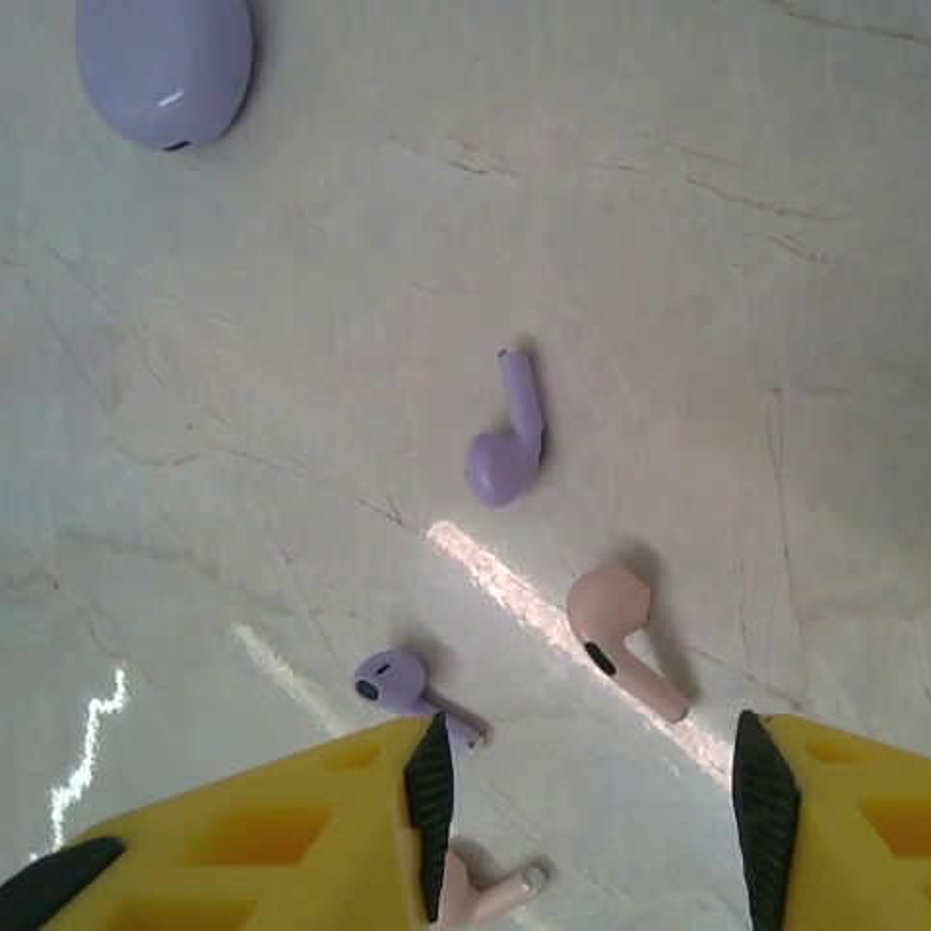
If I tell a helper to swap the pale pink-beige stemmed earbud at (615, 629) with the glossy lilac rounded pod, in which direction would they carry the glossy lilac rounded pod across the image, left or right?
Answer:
Right.
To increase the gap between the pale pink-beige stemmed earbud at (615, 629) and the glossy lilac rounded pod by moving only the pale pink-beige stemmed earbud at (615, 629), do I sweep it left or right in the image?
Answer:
Right.
